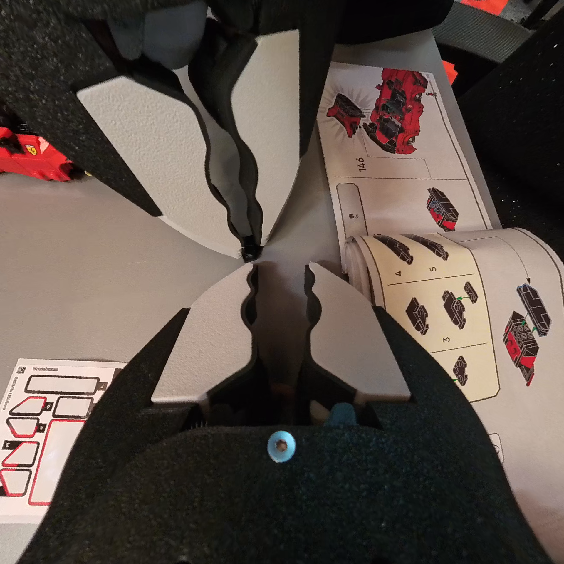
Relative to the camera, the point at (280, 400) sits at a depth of 13.0 cm.
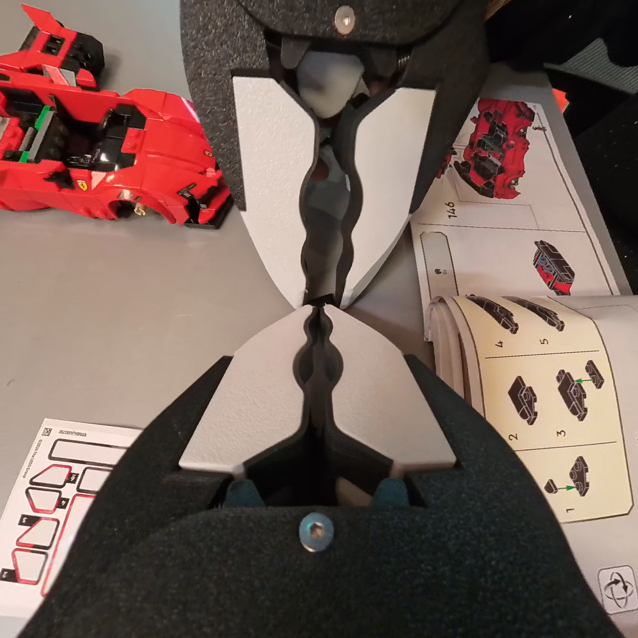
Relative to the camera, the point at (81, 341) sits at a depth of 13.6 cm.
